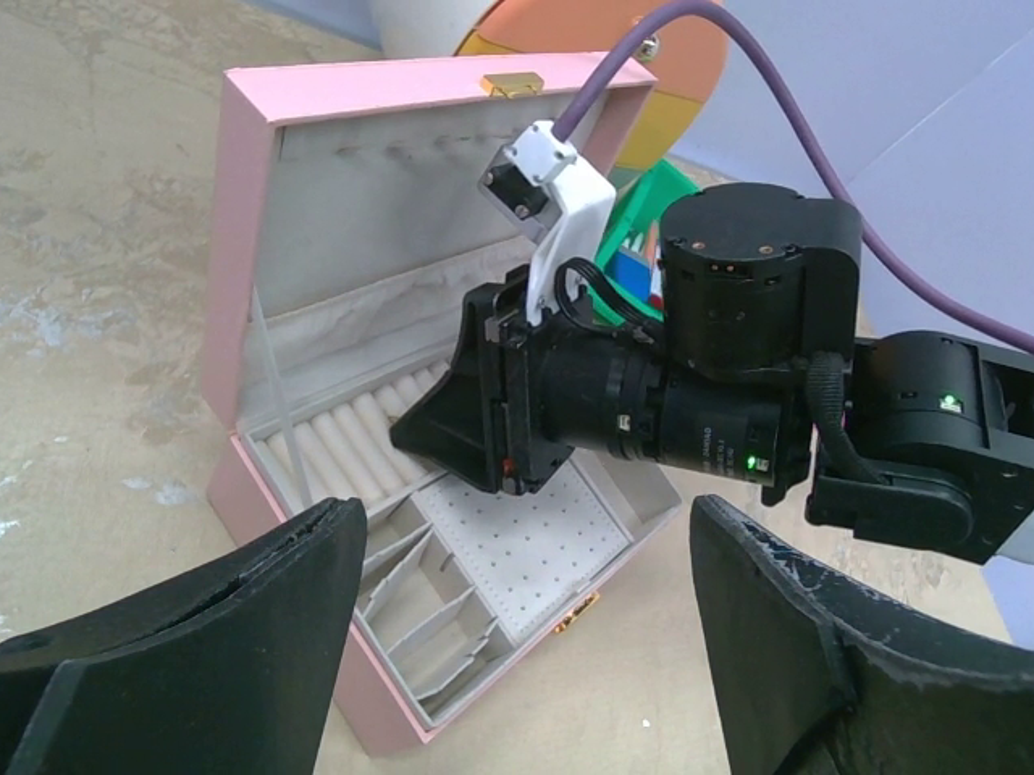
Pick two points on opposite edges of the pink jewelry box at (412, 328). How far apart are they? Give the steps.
Actual size ~ 27.8 cm
Edges: (364, 64), (480, 693)
Size in pixels = sqrt((480 - 364)**2 + (693 - 64)**2) = 640 px
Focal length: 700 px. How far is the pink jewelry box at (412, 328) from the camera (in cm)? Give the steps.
Distance = focal length * actual size / size in pixels = 700 * 27.8 / 640 = 30.4 cm
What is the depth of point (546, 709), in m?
0.43
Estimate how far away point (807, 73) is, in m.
0.82
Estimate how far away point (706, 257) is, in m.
0.23
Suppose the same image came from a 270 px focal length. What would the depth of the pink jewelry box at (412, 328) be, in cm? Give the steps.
Distance = focal length * actual size / size in pixels = 270 * 27.8 / 640 = 11.7 cm
